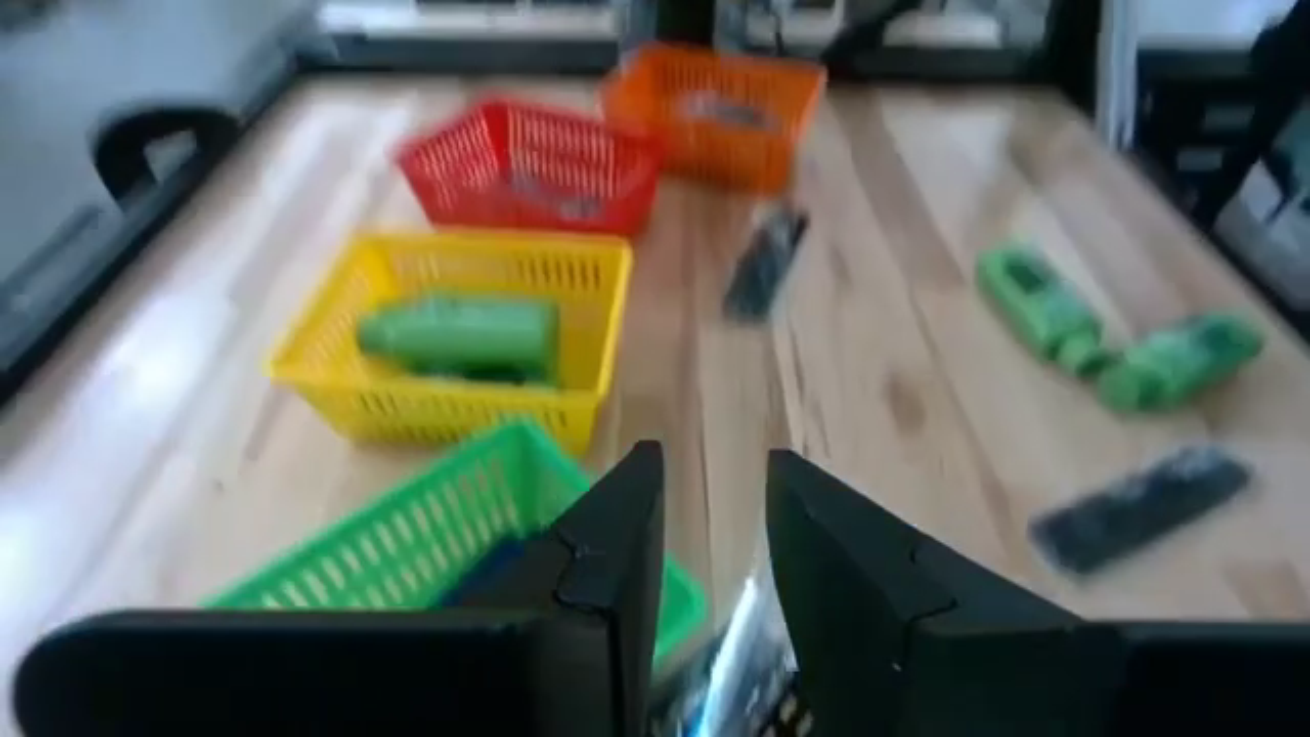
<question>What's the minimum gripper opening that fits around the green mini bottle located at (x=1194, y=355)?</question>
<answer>~4.2 centimetres.</answer>
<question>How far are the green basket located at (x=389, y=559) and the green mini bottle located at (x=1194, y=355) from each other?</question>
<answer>~46.6 centimetres.</answer>
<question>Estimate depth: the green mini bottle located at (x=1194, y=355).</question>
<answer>~39.8 centimetres.</answer>
